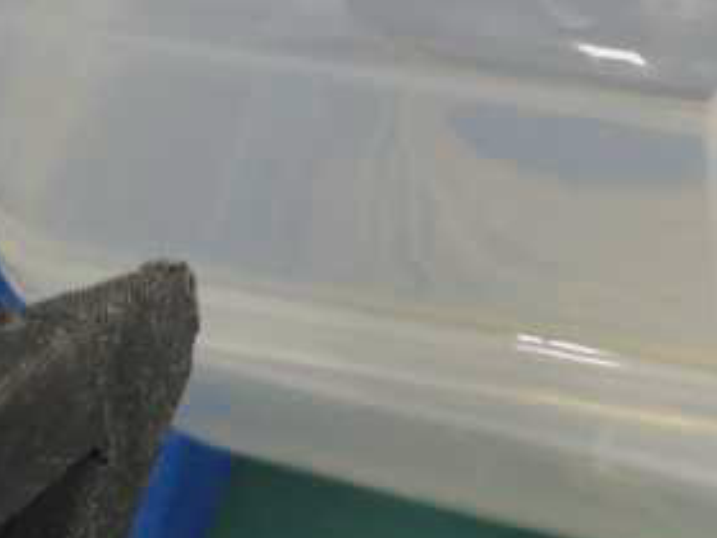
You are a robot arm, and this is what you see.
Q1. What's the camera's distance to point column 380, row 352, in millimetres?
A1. 225 millimetres.

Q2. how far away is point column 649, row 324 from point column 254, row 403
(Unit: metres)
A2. 0.061 metres.

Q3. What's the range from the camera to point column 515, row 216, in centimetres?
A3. 25.1 centimetres.

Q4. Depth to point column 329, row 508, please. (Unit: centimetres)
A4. 29.3 centimetres.

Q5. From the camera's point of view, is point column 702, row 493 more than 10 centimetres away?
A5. Yes.

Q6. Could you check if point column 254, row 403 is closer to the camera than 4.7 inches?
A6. No.

